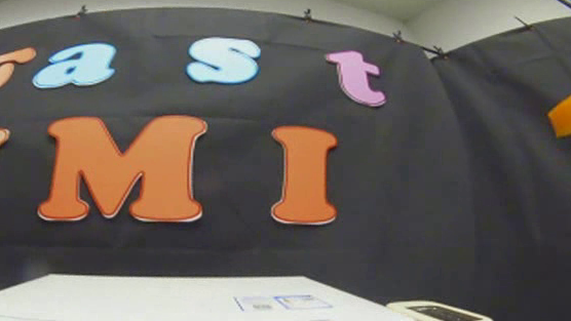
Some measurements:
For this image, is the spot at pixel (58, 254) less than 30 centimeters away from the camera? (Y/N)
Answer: N.
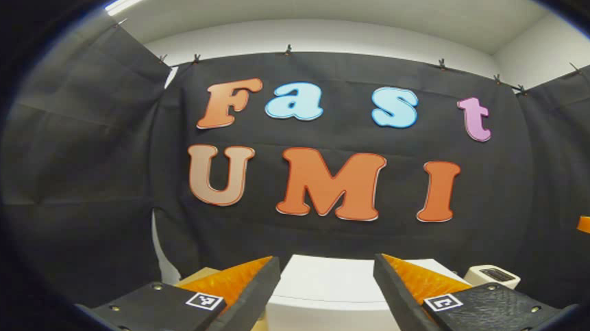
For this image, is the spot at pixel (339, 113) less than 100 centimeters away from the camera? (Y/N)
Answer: Y.
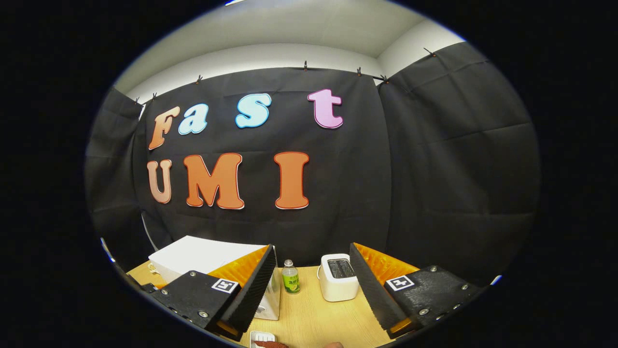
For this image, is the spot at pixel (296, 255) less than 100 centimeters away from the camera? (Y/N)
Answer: Y.
